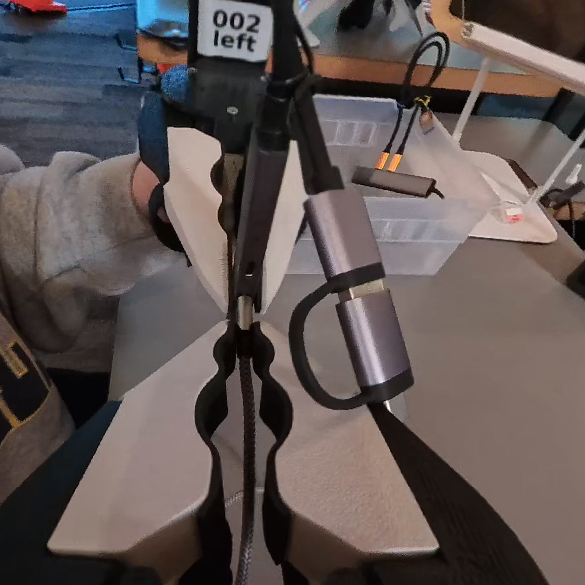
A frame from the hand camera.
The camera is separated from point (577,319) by 48.6 centimetres.
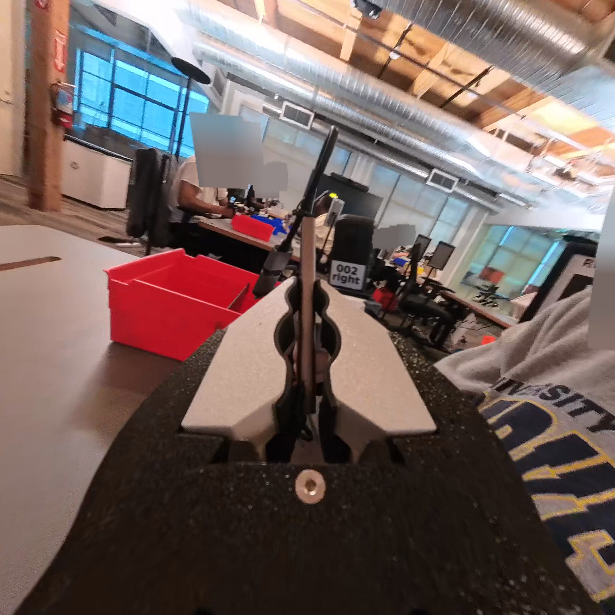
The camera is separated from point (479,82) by 359.2 centimetres.
